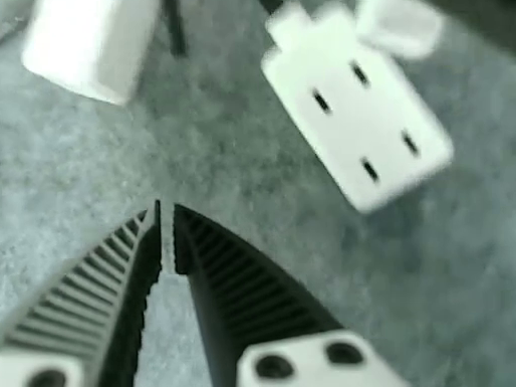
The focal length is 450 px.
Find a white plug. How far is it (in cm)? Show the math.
Location: (352, 103)
Endpoints: (300, 131), (394, 64)
Span in the image = √((394 − 300)² + (131 − 64)²) = 115 px
Real span ≈ 2.9 cm
Depth = focal length × real span ÷ span in the image = 450 × 2.9 ÷ 115 = 11.3 cm
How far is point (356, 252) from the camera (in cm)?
13.9
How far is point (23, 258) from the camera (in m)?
0.158
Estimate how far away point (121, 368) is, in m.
0.082
